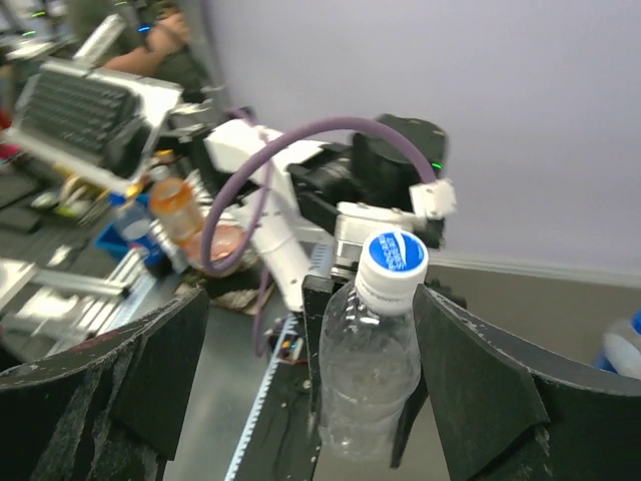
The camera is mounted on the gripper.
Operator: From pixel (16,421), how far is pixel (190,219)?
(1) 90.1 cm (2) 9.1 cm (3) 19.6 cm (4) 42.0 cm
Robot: (1)
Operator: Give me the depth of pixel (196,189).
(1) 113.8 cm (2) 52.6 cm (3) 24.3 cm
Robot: (1)
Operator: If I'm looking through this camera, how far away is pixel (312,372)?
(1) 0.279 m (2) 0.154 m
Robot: (1)
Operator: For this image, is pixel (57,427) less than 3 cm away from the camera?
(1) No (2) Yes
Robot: (1)
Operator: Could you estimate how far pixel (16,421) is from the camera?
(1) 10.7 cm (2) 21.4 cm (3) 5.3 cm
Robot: (3)
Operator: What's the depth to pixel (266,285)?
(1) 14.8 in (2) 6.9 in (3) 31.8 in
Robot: (3)
